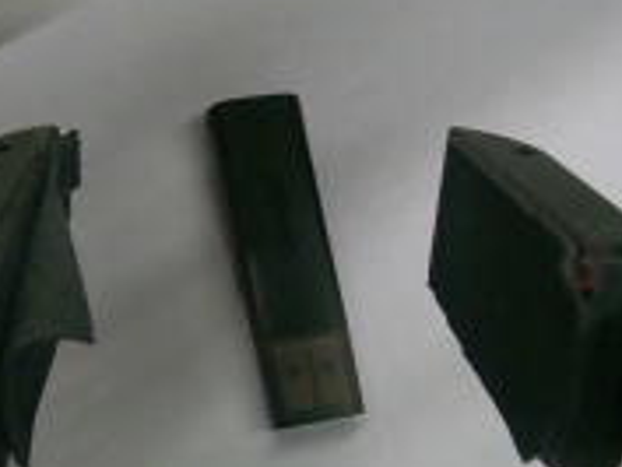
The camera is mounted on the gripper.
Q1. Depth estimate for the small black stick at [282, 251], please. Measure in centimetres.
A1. Roughly 13.8 centimetres.

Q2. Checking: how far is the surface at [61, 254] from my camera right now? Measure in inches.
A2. Close to 3.9 inches.

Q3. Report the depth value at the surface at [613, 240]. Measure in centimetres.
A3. Its depth is about 8.2 centimetres.

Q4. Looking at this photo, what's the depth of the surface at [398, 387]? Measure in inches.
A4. Approximately 5.7 inches.

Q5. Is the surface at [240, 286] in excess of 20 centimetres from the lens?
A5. no

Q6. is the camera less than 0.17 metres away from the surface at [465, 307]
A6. yes

